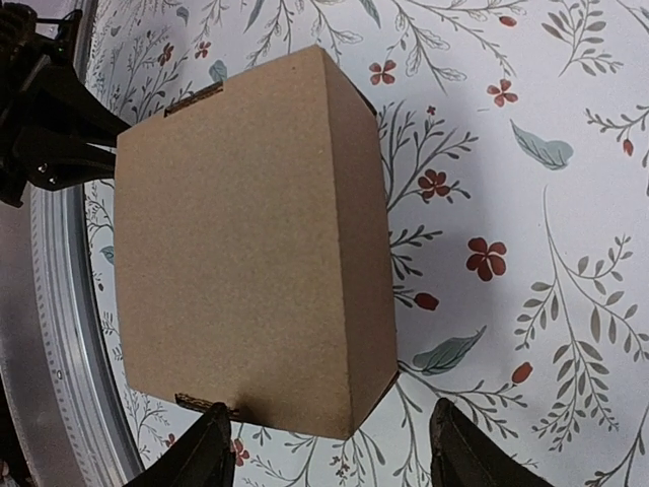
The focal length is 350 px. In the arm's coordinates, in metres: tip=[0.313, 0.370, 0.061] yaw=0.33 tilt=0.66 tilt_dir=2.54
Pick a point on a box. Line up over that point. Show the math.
Box: pixel (254, 271)
Spot straight below the gripper: (330, 420)
Error right in the image ≈ -0.017 m
Error up in the image ≈ 0.045 m
Image right, in the arm's axes = (cos(yaw), sin(yaw)) = (cos(0.33), sin(0.33)) = (0.946, 0.324)
Image up, in the arm's axes = (-sin(yaw), cos(yaw)) = (-0.324, 0.946)
Move = error right × image right + error up × image up = -0.017 × (0.946, 0.324) + 0.045 × (-0.324, 0.946) = (-0.031, 0.037) m
Goal = tip + move = (0.313, 0.370) + (-0.031, 0.037) = (0.282, 0.407) m
Length of the move = √((-0.031)² + 0.037²) = 0.048 m
Lined up before the move (within 0.02 m)? 0.048 ≥ 0.02, so no
